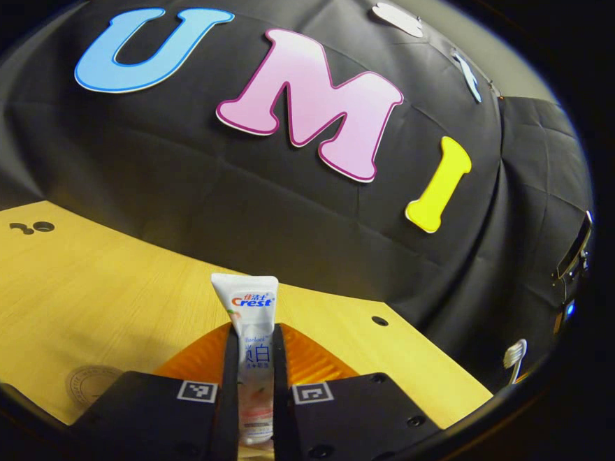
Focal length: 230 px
I'd like the distance from the camera to the white toothpaste tube at pixel (247, 313).
The white toothpaste tube at pixel (247, 313) sits about 11.9 cm away.
Where along the depth axis is pixel (366, 107), counting from the camera?
40.5 cm, roughly.
Order pixel (225, 166) and pixel (419, 162) by distance to the camera: which is closest?
Going with pixel (225, 166).
Which is closer: pixel (160, 286), pixel (342, 273)?
Pixel (160, 286), by the look of it.
